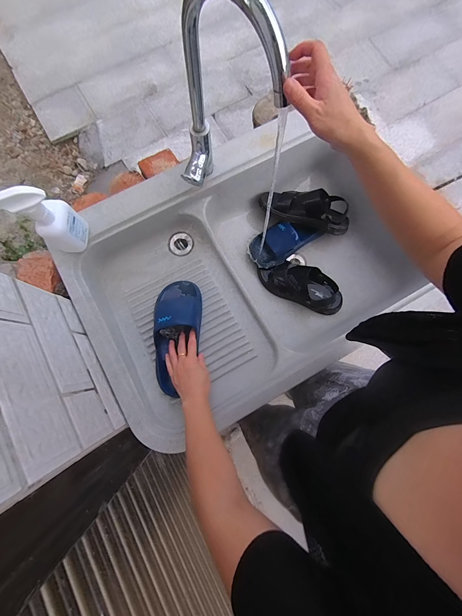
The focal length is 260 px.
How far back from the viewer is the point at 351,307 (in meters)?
0.705

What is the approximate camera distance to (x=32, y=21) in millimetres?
1447

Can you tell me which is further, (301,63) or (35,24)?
(35,24)

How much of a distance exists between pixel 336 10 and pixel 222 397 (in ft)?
7.556

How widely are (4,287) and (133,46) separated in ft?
5.984

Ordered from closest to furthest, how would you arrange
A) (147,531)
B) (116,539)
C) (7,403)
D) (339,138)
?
1. (7,403)
2. (339,138)
3. (116,539)
4. (147,531)

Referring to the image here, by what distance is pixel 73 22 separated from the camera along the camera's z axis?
1.477 m

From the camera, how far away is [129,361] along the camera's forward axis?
57.0cm

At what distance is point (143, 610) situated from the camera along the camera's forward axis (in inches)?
16.56

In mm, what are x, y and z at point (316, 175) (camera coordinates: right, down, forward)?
(240, -374, 735)

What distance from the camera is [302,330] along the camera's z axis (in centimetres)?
69.0

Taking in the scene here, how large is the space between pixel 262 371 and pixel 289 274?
28.7cm

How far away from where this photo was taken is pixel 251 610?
22.1cm

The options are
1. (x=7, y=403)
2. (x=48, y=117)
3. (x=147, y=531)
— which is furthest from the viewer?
(x=48, y=117)

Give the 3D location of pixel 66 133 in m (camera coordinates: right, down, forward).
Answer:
(-0.877, -0.930, 1.387)

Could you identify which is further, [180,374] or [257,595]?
[180,374]

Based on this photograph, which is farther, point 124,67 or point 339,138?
point 124,67

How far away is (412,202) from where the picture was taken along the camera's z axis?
34.1 centimetres

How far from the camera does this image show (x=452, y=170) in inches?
57.14

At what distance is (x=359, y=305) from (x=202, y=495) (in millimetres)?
596

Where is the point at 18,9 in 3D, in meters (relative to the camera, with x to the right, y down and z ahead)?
(-1.167, -1.637, 1.430)

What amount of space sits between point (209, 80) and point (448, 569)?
6.395 feet

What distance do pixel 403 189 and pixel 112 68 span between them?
72.67 inches
